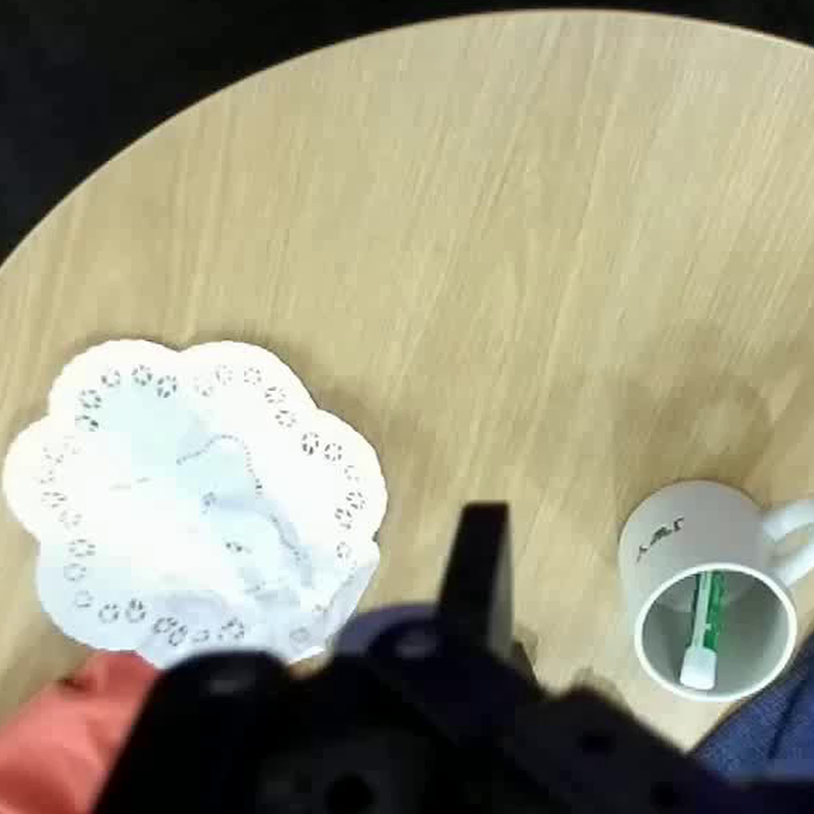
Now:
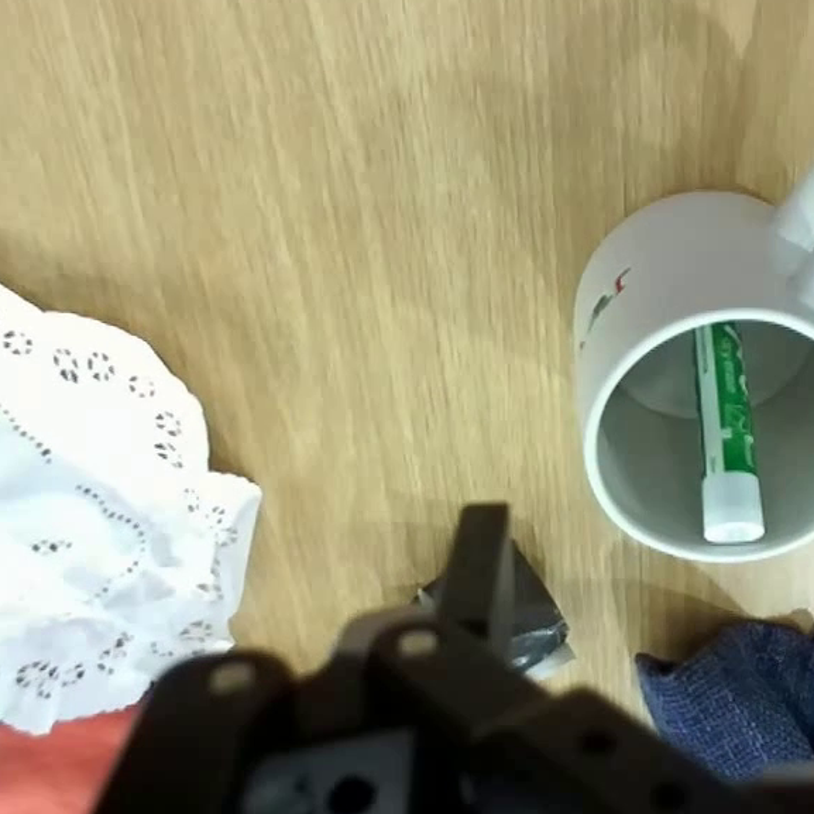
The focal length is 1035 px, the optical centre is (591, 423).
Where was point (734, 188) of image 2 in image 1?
[741, 489]
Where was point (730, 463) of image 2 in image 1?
[705, 643]
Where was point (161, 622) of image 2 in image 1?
[285, 622]
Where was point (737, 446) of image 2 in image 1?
[711, 635]
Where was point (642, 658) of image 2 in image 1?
hidden
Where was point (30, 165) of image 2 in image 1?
[354, 327]
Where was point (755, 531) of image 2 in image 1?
[709, 684]
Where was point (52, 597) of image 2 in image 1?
[217, 580]
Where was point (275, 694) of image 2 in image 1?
on the gripper
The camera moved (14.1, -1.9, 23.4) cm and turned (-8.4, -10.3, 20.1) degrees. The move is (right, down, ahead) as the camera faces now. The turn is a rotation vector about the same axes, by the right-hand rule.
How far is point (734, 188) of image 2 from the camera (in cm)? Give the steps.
Match in image 1: (741, 489)
Lens distortion: small
Without the rotation = (741, 489) rotated by (8.4, 10.3, -20.1) degrees = (923, 247)
Shift in x = 923 - 734 = 189 px
Pixels from centre = 923 - 591 = 332 px
Depth = (focal length × move right - pixels from centre × move ahead) / shift = (1035 × 14.1 - 332 × 23.4) / 189 = (14593.5 - 7768.8) / 189 = 6824.7 / 189 = 36.1 cm
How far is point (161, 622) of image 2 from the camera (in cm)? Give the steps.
Match in image 1: (285, 622)
Lens distortion: small
Without the rotation = (285, 622) rotated by (8.4, 10.3, -20.1) degrees = (536, 523)
Shift in x = 536 - 161 = 375 px
Pixels from centre = 536 - 591 = -55 px
Depth = (focal length × move right - pixels from centre × move ahead) / shift = (1035 × 14.1 - (-55) × 23.4) / 375 = (14593.5 - (-1287)) / 375 = 15880.5 / 375 = 42.3 cm
